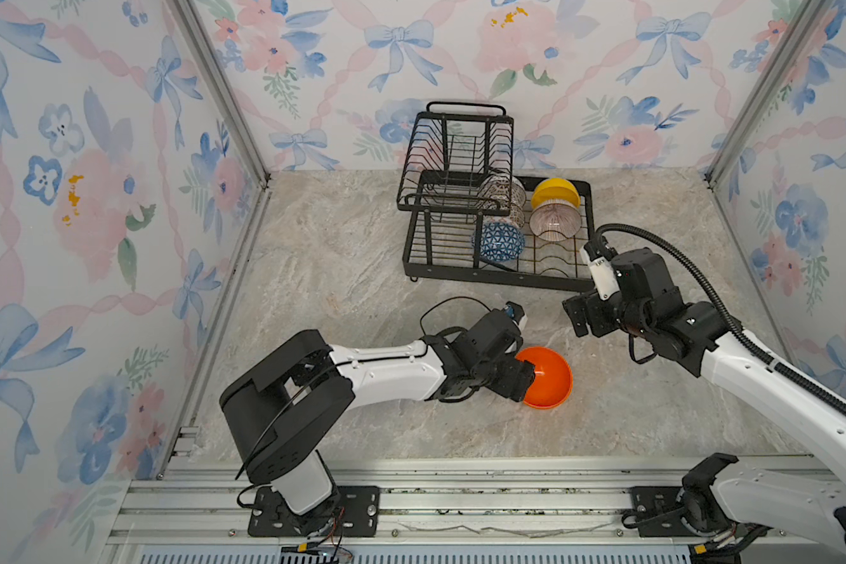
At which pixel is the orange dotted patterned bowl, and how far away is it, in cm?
(509, 210), 84.3 cm
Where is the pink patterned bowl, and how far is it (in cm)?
(555, 220), 109.8 cm
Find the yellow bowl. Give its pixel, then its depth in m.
(552, 188), 1.073 m
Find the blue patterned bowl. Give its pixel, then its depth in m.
(502, 242), 1.057 m
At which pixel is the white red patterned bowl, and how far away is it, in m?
(508, 196), 0.846 m
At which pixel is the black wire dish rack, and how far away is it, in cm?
(470, 219), 88.8 cm
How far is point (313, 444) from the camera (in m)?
0.473
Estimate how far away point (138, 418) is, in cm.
79.1
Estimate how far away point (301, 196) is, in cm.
118.6
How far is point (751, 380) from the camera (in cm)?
50.8
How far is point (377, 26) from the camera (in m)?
0.963
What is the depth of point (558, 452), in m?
0.816
